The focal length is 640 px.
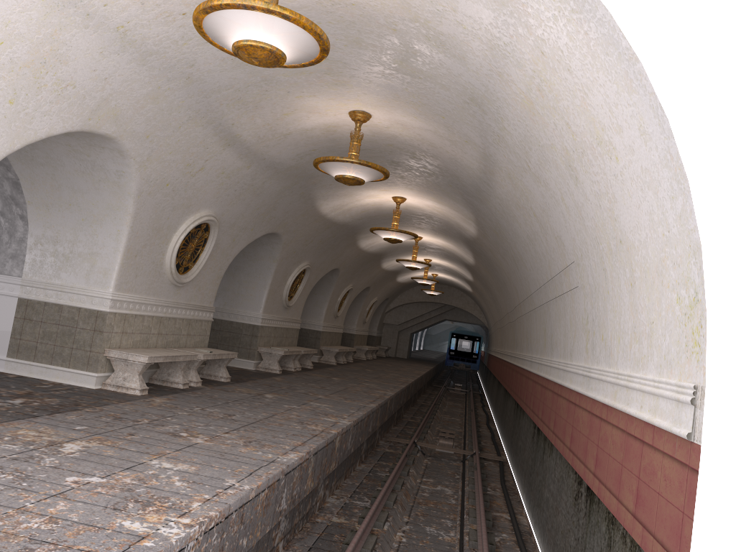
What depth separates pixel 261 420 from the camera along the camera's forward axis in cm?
755

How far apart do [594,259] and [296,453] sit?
3.20m

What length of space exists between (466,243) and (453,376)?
2926cm

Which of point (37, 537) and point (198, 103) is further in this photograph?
point (198, 103)

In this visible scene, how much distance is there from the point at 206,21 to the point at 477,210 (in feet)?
23.3

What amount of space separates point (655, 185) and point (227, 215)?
309 inches

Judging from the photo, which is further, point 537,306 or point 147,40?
point 537,306

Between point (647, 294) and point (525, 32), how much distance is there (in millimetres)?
1871

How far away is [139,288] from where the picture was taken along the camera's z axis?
874 centimetres

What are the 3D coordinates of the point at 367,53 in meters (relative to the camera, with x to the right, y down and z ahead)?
(0.00, -2.24, 6.43)

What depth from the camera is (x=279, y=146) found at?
364 inches

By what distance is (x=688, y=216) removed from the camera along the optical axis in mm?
3062

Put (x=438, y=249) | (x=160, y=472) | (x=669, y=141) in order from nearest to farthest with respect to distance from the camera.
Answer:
(x=669, y=141), (x=160, y=472), (x=438, y=249)

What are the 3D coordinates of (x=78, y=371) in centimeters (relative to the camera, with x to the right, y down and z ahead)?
(-364, 120, 802)

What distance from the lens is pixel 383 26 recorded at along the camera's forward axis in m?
5.72

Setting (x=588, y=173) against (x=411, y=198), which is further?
(x=411, y=198)

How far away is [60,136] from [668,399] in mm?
6593

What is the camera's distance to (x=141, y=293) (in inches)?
347

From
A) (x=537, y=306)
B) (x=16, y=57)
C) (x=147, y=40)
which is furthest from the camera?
(x=537, y=306)

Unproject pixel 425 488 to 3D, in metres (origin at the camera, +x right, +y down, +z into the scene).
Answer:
(0.92, 3.43, 10.30)

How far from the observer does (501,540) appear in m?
7.70

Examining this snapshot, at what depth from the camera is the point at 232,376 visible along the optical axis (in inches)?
465

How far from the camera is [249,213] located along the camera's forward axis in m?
10.9
